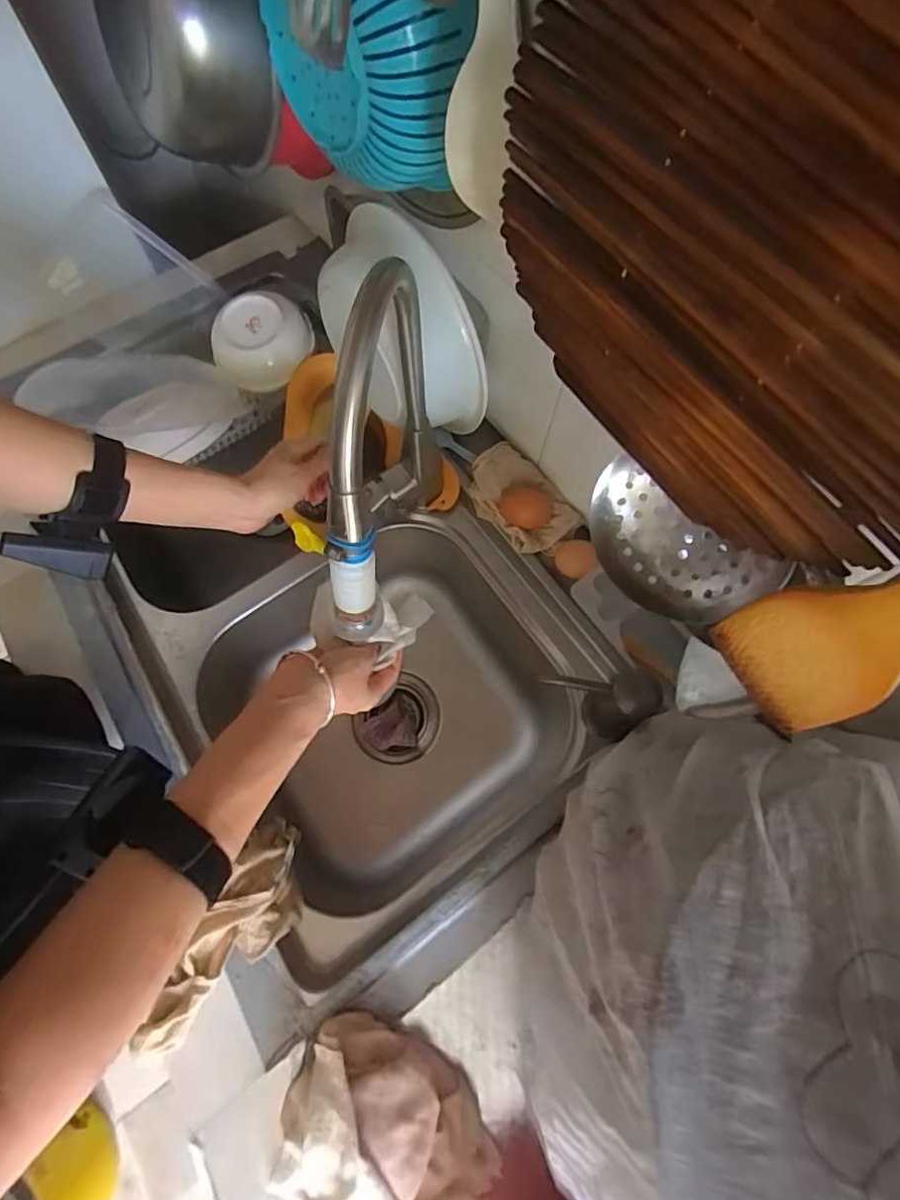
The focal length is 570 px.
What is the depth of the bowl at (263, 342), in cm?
75.6
